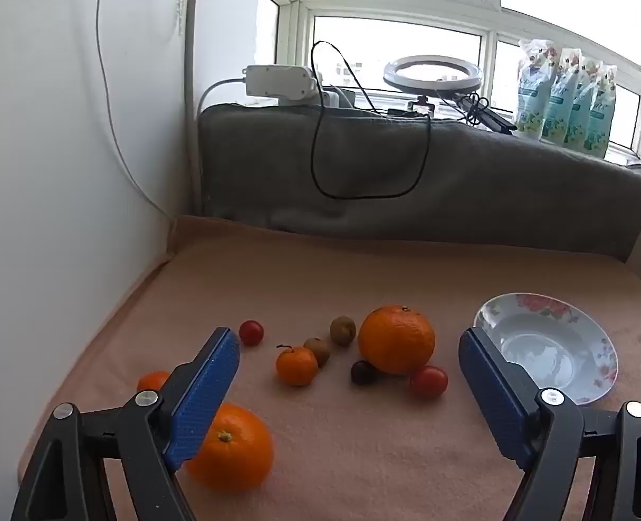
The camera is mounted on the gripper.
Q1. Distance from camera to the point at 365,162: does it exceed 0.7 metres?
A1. No

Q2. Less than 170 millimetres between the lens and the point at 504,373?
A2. Yes

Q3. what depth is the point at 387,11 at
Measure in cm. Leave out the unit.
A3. 86.3

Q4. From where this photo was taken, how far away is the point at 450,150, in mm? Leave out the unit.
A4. 406

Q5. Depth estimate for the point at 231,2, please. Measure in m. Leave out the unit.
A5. 0.448

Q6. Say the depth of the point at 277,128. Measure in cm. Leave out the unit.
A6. 43.3

